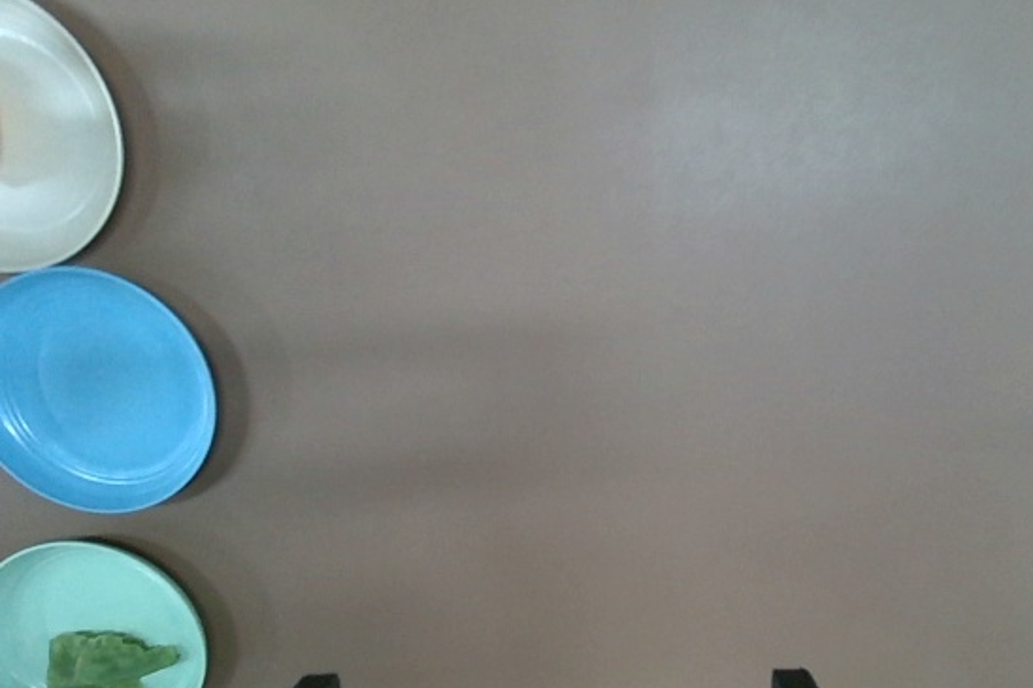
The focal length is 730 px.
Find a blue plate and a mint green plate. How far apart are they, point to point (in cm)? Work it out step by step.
Blue plate: at (106, 383), depth: about 58.2 cm
Mint green plate: at (61, 587), depth: about 63.0 cm
Difference across the image: about 19.0 cm
Depth difference = 63.0 - 58.2 = 4.8 cm
Distance = sqrt(difference across the image^2 + depth difference^2) = sqrt(19.0^2 + 4.8^2) = 19.6 cm
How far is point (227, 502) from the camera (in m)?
0.614
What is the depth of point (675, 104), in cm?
52.9
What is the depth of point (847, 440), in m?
0.594
